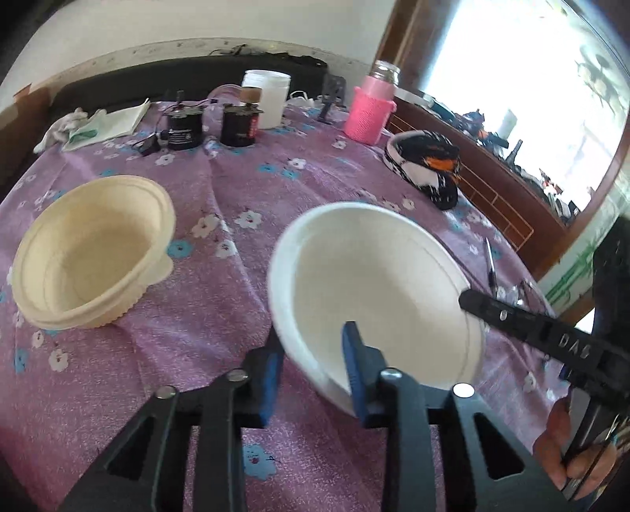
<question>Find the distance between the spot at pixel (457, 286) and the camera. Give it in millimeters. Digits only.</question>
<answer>156</answer>
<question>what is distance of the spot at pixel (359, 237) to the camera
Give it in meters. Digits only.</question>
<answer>0.164</answer>
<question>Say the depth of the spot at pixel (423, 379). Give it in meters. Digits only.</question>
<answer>0.132</answer>
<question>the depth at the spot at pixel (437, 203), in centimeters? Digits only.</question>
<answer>34.9</answer>
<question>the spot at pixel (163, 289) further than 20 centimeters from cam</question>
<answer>No</answer>
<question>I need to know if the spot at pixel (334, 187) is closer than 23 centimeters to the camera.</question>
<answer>No</answer>
